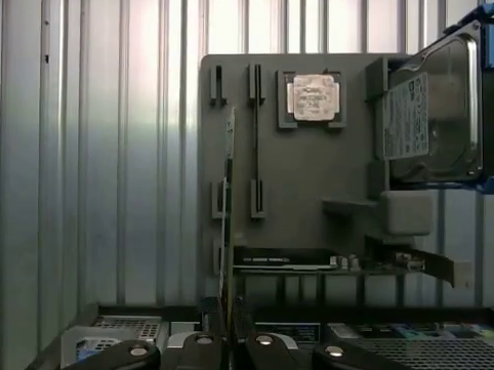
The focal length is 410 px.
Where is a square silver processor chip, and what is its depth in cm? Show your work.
Pixel: (315, 90)
Edges: (315, 74), (315, 121)
Span in the image = 121 - 74 = 47 px
Actual span ≈ 4.4 cm
Distance from the camera = focal length * actual span / span in the image = 410 * 4.4 / 47 = 38.4 cm
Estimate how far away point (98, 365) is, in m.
0.09
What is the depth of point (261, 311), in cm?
39.0
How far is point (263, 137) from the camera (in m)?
0.39
